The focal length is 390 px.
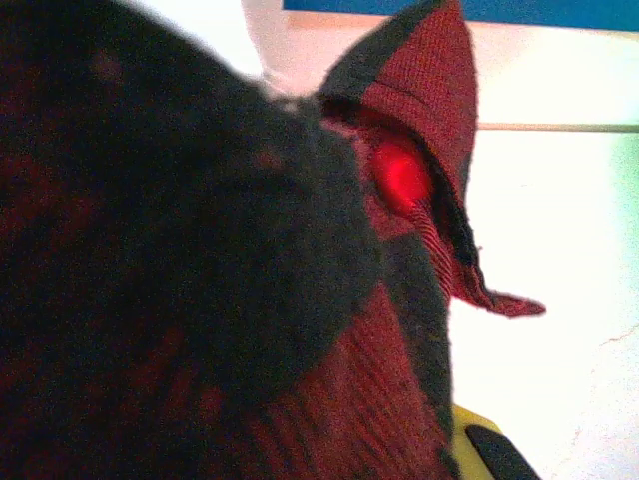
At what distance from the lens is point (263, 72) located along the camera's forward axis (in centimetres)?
32.1

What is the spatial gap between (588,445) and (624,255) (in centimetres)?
19.5

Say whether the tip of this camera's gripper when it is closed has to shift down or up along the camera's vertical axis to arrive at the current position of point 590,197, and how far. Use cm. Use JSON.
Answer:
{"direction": "up", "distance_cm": 8.0}

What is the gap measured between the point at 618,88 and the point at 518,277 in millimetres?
217

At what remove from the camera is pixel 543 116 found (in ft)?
1.395

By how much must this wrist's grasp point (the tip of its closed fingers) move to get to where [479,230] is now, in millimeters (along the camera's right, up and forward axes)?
(157, 44, 294)

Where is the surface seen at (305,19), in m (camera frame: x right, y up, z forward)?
(-0.011, 0.155, 0.276)

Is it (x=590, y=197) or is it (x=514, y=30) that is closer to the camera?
(x=514, y=30)

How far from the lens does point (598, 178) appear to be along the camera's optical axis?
0.432m

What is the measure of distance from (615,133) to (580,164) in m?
0.073

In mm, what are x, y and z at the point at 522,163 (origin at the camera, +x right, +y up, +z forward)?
(219, 82, 422)

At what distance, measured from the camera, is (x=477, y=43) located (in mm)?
314

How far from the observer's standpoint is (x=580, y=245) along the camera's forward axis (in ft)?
1.317

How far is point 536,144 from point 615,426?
28.7 centimetres

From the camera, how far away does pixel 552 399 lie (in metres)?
0.347

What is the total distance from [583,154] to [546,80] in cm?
12.3

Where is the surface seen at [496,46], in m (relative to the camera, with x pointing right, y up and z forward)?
(0.145, 0.158, 0.319)

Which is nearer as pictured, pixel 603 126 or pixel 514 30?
pixel 514 30

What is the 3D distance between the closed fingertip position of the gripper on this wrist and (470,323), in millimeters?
299

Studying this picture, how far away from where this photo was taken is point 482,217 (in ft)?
1.289

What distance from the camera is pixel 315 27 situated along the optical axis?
0.930 feet

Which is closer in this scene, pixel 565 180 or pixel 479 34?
pixel 479 34

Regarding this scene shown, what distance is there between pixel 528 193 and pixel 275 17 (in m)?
0.306

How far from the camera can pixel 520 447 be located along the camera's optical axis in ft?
1.083
